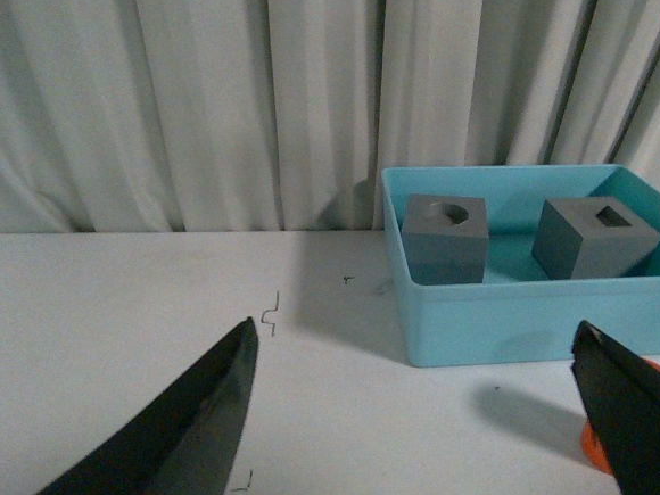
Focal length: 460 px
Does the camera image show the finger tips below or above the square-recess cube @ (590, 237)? The finger tips appear below the square-recess cube @ (590, 237) in the camera image.
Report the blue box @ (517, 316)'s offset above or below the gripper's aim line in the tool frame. Go 191 mm down.
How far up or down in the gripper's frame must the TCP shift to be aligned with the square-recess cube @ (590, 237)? Shift 171 mm down.
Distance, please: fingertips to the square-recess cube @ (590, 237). Something like 429 mm.
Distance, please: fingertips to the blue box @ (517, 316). Something like 318 mm.
